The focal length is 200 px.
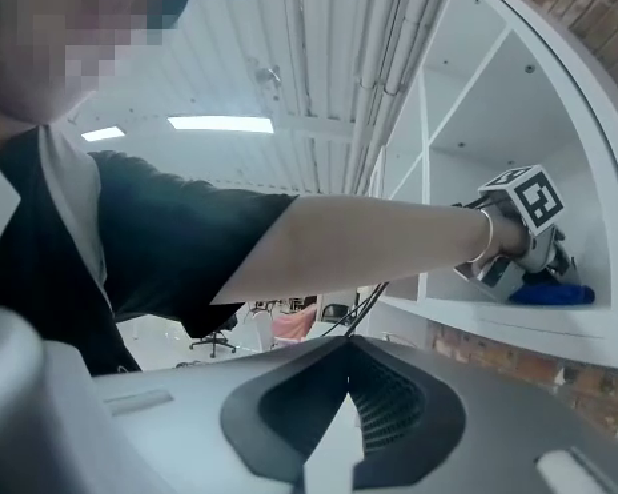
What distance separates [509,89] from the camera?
147 mm

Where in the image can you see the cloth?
(557, 296)

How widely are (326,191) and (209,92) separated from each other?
8.421ft

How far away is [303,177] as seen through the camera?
3551 mm

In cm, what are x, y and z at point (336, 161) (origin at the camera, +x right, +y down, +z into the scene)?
(37.5, -126.5, 282.8)

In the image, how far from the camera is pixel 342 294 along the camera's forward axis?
9.803 ft

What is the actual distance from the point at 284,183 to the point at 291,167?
2.249 feet

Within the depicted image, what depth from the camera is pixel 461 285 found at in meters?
0.276

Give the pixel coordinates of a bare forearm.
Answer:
(364, 244)

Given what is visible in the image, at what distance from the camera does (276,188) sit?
13.771ft

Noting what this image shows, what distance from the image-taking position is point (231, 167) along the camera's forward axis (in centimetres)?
365.2

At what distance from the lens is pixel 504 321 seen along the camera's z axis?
0.386ft

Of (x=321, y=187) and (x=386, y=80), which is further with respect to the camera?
(x=321, y=187)

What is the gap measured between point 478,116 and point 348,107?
1976 mm

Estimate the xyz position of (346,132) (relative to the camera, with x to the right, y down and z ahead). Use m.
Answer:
(0.370, -1.234, 1.958)

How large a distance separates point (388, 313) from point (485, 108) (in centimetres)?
66.3

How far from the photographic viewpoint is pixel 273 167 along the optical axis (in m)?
3.375

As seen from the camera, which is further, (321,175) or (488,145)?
(321,175)
